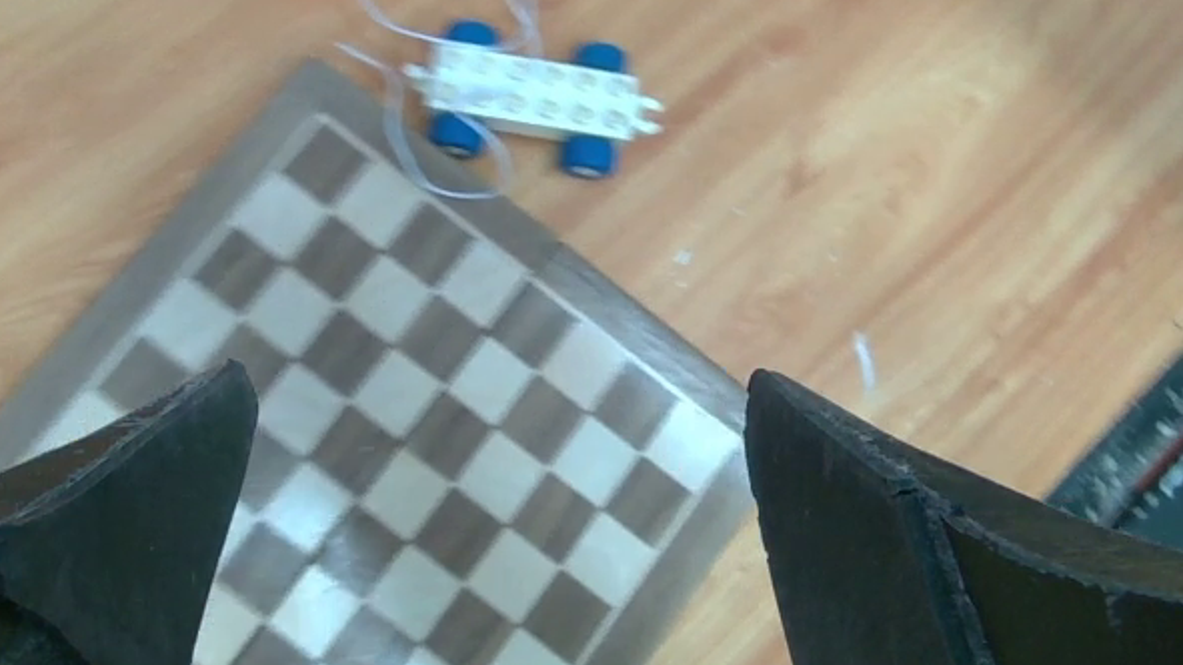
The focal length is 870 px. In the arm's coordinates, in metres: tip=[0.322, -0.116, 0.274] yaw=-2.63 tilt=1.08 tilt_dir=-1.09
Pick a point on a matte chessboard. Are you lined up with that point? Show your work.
Matte chessboard: at (489, 513)
Where the gripper would land, going straight down: (456, 426)
Offset right in the image ≈ 0.015 m
Offset up in the image ≈ -0.037 m
Image right, in the arm's axes = (cos(yaw), sin(yaw)) = (cos(-2.63), sin(-2.63)) = (-0.872, -0.490)
Image up, in the arm's axes = (-sin(yaw), cos(yaw)) = (0.490, -0.872)
Move = offset right × image right + offset up × image up = 0.015 × (-0.872, -0.490) + (-0.037) × (0.490, -0.872) = (-0.031, 0.025) m
Goal = tip + move = (0.322, -0.116) + (-0.031, 0.025) = (0.291, -0.091) m
Distance to move = √((-0.031)² + 0.025²) = 0.040 m
Lined up (within 0.02 m)? 0.040 ≥ 0.02, so no
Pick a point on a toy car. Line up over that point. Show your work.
Toy car: at (577, 103)
Where the gripper would land, going straight down: (456, 426)
Offset right in the image ≈ 0.053 m
Offset up in the image ≈ 0.150 m
Image right, in the arm's axes = (cos(yaw), sin(yaw)) = (cos(-2.63), sin(-2.63)) = (-0.872, -0.490)
Image up, in the arm's axes = (-sin(yaw), cos(yaw)) = (0.490, -0.872)
Move = offset right × image right + offset up × image up = 0.053 × (-0.872, -0.490) + 0.150 × (0.490, -0.872) = (0.027, -0.157) m
Goal = tip + move = (0.322, -0.116) + (0.027, -0.157) = (0.349, -0.273) m
Distance to move = √(0.027² + (-0.157)²) = 0.159 m
Lined up before moving (within 0.02 m)? 0.159 ≥ 0.02, so no
